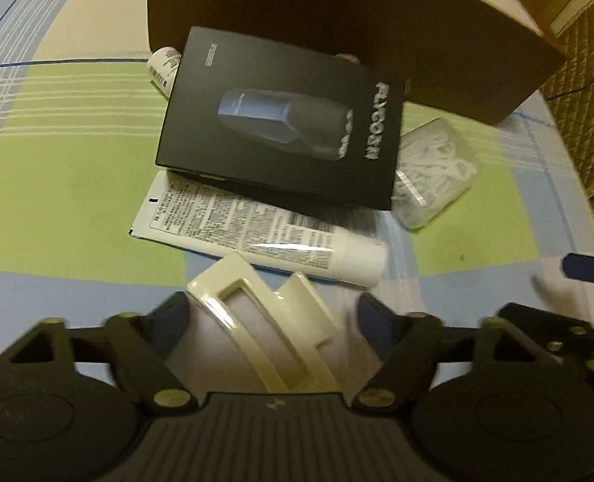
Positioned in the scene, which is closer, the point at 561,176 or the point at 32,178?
the point at 32,178

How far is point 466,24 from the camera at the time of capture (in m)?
0.197

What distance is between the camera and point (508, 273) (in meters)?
0.250

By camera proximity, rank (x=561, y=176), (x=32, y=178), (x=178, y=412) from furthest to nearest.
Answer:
(x=561, y=176) > (x=32, y=178) > (x=178, y=412)

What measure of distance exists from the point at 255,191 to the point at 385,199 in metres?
0.075

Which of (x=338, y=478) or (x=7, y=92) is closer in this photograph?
(x=338, y=478)

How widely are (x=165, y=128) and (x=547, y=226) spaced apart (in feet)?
1.137

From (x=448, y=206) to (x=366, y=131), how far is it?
0.374 feet

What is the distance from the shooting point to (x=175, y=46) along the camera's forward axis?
22.3 cm

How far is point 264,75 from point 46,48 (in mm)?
212

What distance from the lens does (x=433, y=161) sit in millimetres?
231

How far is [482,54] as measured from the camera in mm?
223

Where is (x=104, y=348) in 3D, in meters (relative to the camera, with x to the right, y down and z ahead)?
(-0.052, 0.031, 0.083)

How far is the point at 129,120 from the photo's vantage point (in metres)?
0.208

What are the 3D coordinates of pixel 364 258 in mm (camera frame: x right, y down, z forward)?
(36, 10, 185)

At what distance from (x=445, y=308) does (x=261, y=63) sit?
192 mm

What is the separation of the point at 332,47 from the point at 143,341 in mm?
235

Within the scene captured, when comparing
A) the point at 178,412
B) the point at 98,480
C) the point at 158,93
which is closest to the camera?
the point at 98,480

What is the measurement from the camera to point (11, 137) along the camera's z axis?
17.6 cm

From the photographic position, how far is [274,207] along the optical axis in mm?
202

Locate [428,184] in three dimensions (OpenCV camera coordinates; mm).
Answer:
(89, -37, 223)

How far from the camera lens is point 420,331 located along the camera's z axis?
0.095 metres
